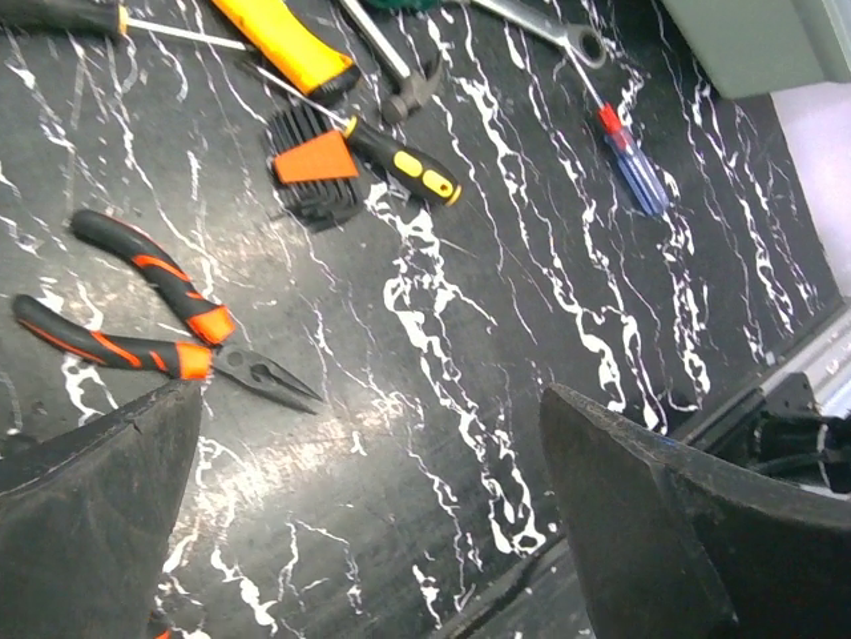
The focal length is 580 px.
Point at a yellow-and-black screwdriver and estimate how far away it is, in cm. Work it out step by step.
Location: (416, 169)
Endpoints: (260, 67), (458, 199)
Span in pixels = √((458 − 260)² + (199 − 67)²) = 238 px
Physical span ≈ 14.7 cm
Distance from the camera = focal length × physical span / span in pixels = 580 × 14.7 / 238 = 35.8 cm
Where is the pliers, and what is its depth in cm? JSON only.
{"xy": [185, 360], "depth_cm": 29.2}
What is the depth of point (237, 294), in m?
0.326
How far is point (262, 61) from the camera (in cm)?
34.7
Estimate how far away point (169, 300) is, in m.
0.299
